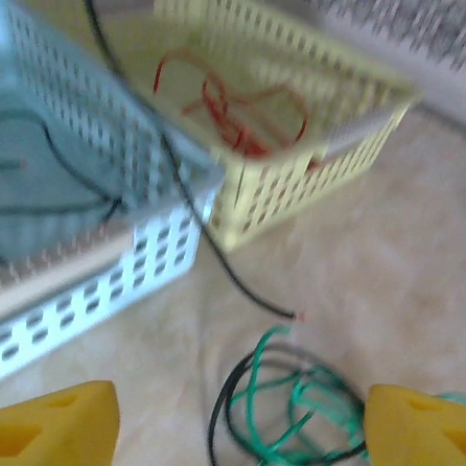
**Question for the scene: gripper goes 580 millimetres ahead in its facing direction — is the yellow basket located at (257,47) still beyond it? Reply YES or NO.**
NO

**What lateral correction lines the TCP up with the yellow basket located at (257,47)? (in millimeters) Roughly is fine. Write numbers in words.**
Seventeen millimetres right

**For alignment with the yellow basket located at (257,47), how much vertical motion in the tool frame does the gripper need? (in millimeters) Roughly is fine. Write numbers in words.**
Seventy-nine millimetres up

